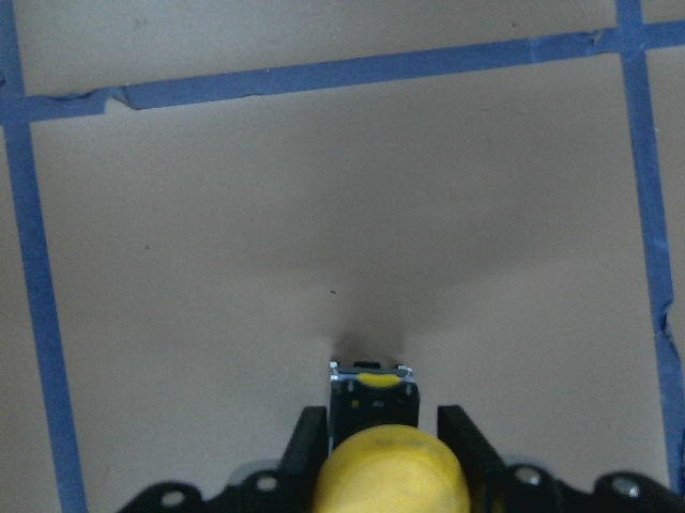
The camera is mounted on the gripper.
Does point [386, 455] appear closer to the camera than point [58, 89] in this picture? Yes.
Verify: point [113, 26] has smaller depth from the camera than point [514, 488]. No.
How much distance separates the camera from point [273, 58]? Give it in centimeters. Point [273, 58] sits about 19.1cm away.
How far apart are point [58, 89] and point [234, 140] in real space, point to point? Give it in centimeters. 7.0cm or so.
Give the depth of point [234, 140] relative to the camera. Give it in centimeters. Approximately 19.1cm.
